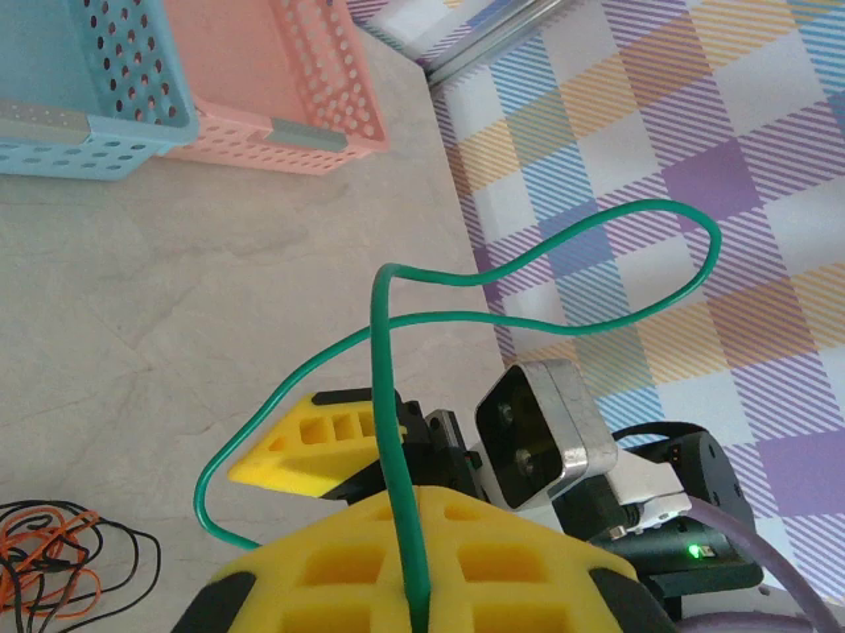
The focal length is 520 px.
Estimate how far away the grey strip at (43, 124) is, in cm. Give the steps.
Physical size ≈ 1.5 cm
Edge pixels: (42, 141), (46, 107)
Size in pixels = √((46 - 42)² + (141 - 107)²) = 34 px
Depth = focal length · physical size / size in pixels = 520 · 1.5 / 34 = 22.9 cm
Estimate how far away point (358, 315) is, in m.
0.498
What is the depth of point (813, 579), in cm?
57.3
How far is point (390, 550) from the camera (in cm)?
6.9
